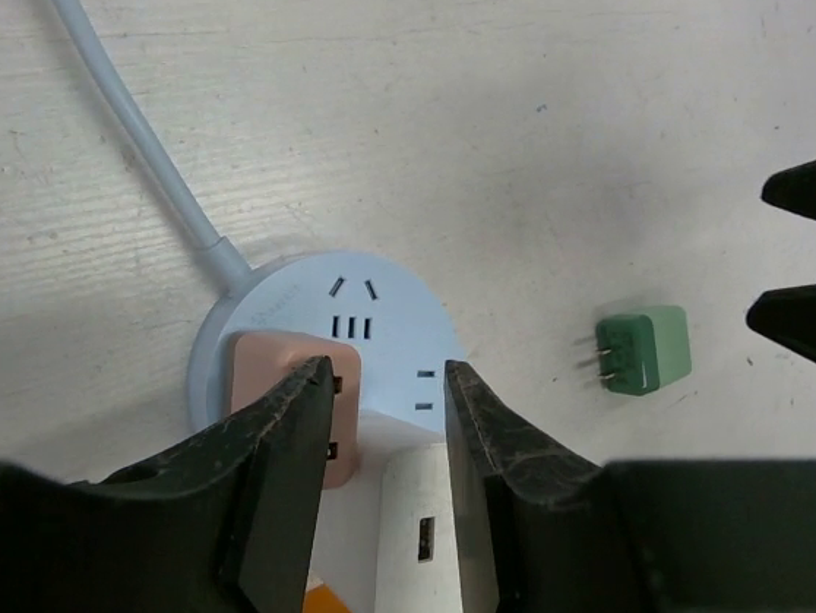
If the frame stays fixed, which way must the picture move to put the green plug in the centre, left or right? Left
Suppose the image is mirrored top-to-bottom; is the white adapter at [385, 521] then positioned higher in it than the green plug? Yes
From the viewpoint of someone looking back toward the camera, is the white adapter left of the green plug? No
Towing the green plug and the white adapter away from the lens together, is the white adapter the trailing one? Yes
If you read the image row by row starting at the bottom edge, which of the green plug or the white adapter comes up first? The white adapter
